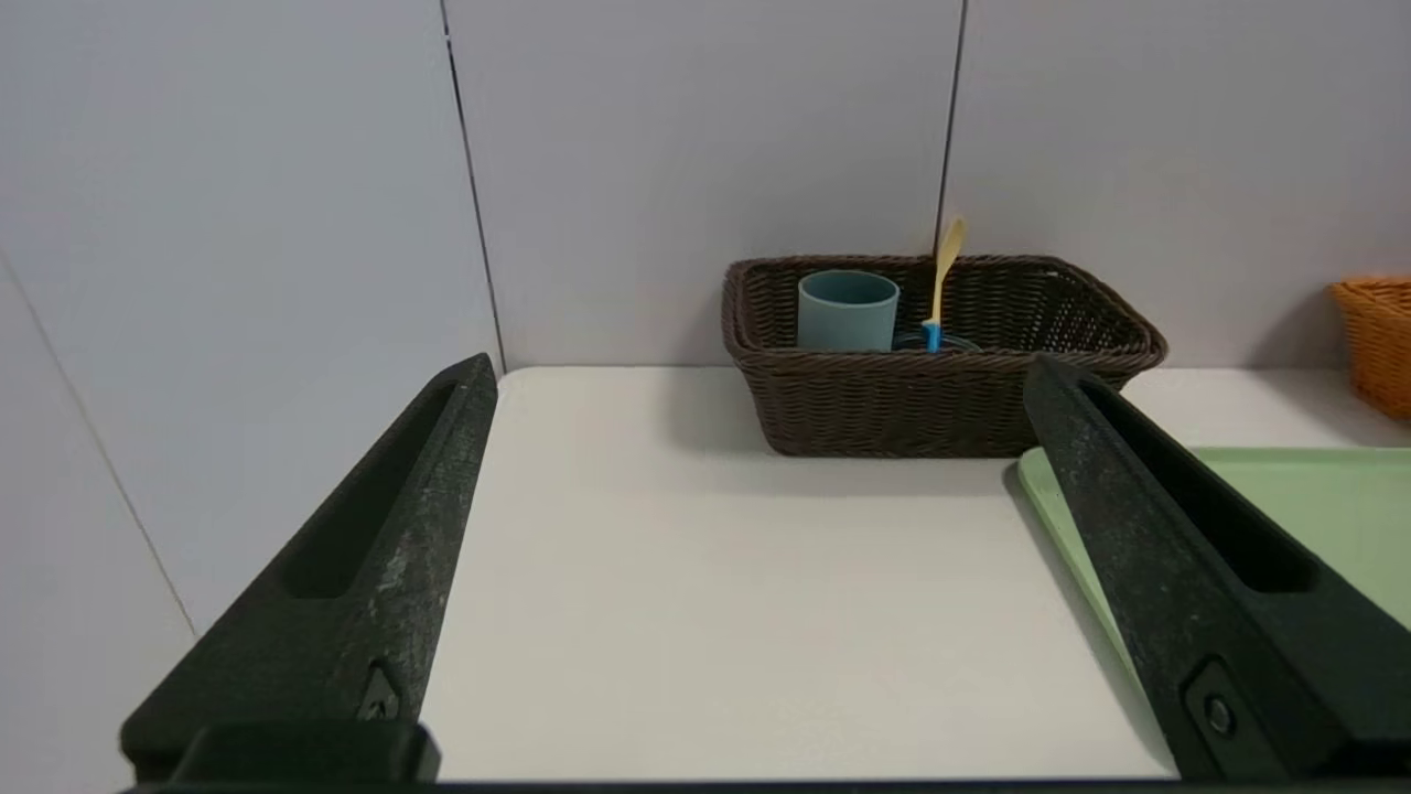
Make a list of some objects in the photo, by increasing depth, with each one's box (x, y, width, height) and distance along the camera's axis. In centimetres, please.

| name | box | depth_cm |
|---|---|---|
| green tray | [1019, 448, 392, 231] | 45.1 |
| blue-gray cup | [797, 270, 103, 81] | 48.3 |
| dark brown wicker basket | [722, 256, 445, 202] | 48.6 |
| orange wicker basket | [1329, 277, 82, 143] | 55.2 |

